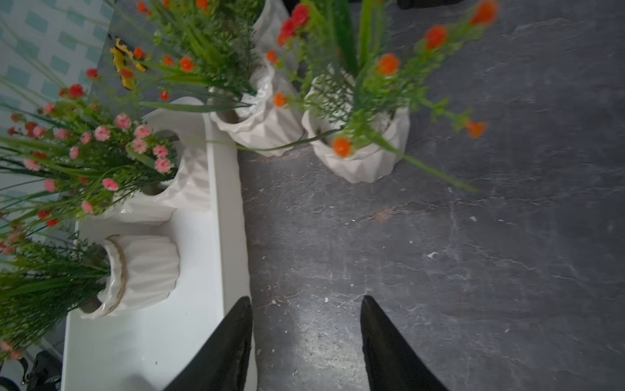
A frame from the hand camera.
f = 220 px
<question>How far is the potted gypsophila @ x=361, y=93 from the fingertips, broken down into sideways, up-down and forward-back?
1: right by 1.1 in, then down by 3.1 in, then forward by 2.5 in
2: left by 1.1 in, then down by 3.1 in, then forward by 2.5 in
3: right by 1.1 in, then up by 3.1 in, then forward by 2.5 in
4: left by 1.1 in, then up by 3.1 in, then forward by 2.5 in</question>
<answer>3</answer>
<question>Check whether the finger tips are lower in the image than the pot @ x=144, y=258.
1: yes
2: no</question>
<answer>1</answer>
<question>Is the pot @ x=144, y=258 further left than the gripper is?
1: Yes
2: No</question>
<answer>1</answer>
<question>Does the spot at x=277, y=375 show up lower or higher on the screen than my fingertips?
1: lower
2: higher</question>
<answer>1</answer>
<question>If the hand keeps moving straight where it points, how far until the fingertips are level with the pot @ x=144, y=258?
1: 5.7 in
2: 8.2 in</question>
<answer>1</answer>
